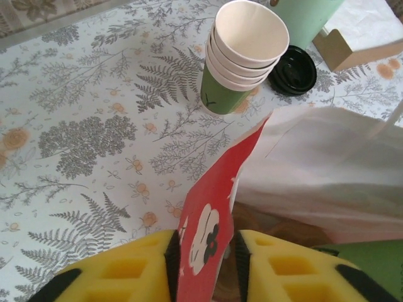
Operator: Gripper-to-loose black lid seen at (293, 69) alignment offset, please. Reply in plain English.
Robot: Roughly 162 millimeters to the right and 11 millimeters up.
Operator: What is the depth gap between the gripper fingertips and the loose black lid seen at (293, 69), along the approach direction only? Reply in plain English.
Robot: Roughly 402 millimeters.
